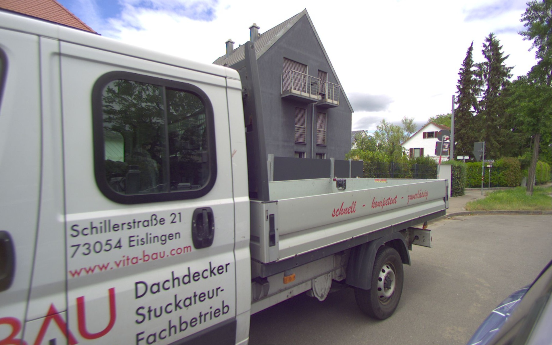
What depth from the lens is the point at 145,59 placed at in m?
1.48

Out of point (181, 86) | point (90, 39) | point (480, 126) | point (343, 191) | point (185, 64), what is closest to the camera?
point (90, 39)

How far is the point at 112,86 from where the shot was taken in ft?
4.53

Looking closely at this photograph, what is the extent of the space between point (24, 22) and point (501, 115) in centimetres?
3704

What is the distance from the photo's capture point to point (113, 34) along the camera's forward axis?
4.59 feet

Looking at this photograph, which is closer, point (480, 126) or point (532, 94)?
point (532, 94)

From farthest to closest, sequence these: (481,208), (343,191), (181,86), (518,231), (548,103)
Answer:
(548,103) → (481,208) → (518,231) → (343,191) → (181,86)

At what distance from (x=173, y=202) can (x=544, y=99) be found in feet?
55.0

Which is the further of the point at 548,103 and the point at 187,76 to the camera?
the point at 548,103

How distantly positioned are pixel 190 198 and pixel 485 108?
35.8 m

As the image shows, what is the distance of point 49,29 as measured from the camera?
122 centimetres

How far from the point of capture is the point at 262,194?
4.46m

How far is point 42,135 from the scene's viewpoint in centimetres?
118

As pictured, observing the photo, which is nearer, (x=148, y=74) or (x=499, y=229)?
(x=148, y=74)

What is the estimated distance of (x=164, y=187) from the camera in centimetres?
342

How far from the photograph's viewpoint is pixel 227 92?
172cm

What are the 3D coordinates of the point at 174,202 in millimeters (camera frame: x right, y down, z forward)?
(-1054, 346, 3091)

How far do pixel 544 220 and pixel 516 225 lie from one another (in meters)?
1.97

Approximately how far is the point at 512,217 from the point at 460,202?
3017 millimetres

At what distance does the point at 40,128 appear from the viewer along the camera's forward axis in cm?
118

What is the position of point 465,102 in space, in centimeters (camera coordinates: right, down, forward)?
(1999, -663, 2958)

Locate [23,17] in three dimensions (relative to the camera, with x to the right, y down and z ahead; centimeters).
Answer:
(-102, -60, 117)

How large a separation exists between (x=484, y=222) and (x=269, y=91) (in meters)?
9.47
